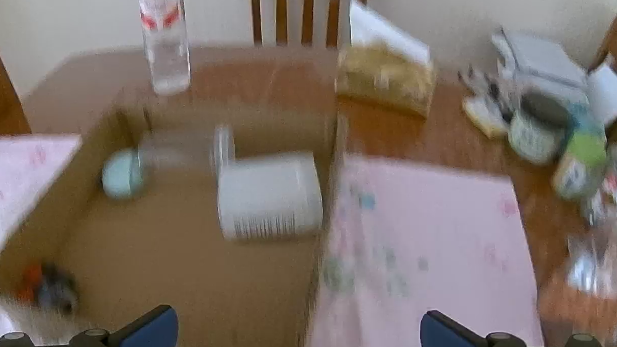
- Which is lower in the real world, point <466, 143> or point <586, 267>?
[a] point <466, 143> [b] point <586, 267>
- a
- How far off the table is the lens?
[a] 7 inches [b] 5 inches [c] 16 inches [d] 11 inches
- d
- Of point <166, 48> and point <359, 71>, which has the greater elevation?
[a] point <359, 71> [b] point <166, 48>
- b
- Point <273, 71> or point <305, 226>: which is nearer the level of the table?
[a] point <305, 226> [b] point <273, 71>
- b
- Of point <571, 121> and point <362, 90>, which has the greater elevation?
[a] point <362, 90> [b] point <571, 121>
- b
